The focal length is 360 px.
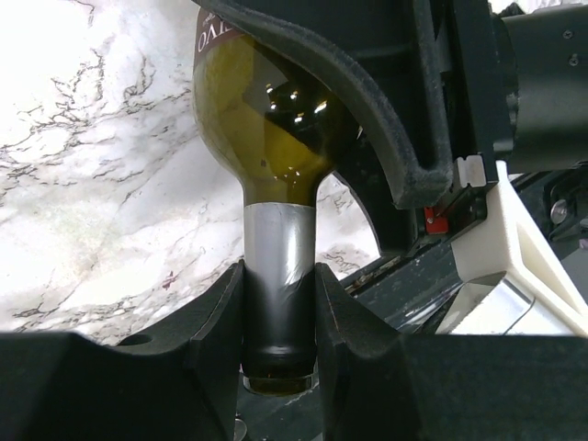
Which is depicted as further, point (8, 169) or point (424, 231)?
point (8, 169)

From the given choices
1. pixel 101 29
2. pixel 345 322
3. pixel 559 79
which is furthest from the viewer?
pixel 101 29

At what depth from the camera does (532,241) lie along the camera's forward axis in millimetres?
102

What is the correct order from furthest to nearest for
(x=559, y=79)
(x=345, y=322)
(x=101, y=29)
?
1. (x=101, y=29)
2. (x=559, y=79)
3. (x=345, y=322)

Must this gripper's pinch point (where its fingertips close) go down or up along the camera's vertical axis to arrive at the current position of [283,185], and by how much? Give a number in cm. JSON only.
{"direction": "up", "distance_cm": 3.3}

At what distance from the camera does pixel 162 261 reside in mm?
258

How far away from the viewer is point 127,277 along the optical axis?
0.825ft

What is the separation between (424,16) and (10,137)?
0.23 m

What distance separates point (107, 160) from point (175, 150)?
0.140 feet

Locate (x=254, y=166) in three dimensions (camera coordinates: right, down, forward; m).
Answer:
(-0.016, -0.021, 0.132)

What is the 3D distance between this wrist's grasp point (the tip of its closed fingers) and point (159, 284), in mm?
149

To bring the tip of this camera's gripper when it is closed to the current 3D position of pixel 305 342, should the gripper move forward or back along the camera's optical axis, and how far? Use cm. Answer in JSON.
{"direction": "back", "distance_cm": 2.0}

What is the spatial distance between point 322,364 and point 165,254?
0.19 m

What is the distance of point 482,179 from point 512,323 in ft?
0.13

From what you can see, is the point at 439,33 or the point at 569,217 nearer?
the point at 439,33

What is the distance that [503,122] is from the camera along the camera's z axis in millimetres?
101

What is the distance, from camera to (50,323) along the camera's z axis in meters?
0.24

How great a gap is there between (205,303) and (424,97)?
3.07 inches

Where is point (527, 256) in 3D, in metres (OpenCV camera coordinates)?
(0.068, 0.009, 0.105)

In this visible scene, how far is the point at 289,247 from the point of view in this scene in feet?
0.43

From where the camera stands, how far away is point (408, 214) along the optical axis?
161 millimetres

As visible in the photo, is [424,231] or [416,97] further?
[424,231]

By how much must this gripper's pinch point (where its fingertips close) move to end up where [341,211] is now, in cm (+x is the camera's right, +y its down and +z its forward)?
(4.4, -3.0, 15.9)

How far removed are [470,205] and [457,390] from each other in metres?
0.09

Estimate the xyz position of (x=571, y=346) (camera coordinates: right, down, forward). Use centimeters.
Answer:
(2.6, 1.1, 3.3)

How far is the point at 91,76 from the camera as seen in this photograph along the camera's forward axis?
0.21m

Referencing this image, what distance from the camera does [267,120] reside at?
12.6 cm
